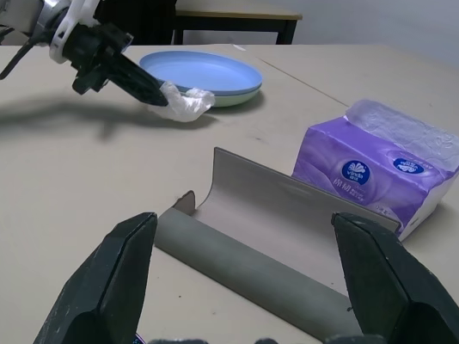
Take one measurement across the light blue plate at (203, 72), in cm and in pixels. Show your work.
True size ≈ 19.4 cm
Endpoints: (140, 63), (261, 82)
Apparent size = √((261 − 140)² + (82 − 63)²) = 122 px
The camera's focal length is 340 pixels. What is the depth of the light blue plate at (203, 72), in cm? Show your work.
Distance = focal length × true size ÷ apparent size = 340 × 19.4 ÷ 122 = 54.1 cm
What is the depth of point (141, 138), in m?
0.398
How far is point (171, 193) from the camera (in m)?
0.321
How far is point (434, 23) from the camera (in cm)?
115.8
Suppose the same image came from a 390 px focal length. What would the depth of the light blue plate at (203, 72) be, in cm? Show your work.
Distance = focal length × true size ÷ apparent size = 390 × 19.4 ÷ 122 = 62.0 cm
